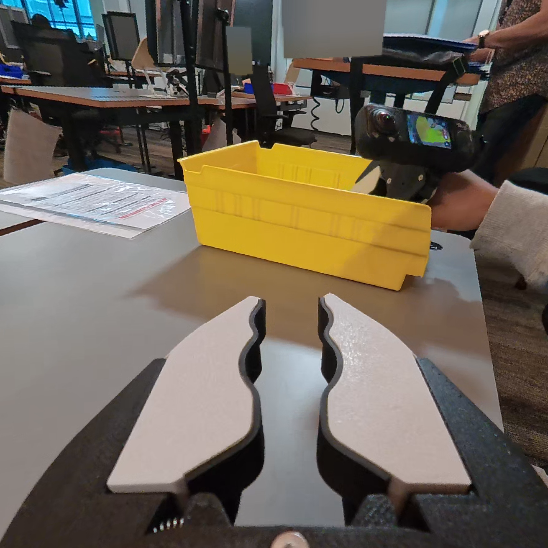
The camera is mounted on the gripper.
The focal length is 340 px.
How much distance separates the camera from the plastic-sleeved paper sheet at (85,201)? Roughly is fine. 60 cm
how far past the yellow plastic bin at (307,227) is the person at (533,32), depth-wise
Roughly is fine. 123 cm
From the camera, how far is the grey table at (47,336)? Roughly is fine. 29 cm
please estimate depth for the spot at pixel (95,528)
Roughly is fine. 5 cm
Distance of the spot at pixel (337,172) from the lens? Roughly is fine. 55 cm
